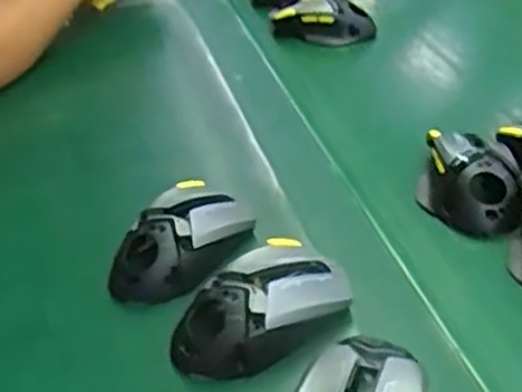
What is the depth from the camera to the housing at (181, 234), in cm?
54.9
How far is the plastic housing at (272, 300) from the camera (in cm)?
48.4
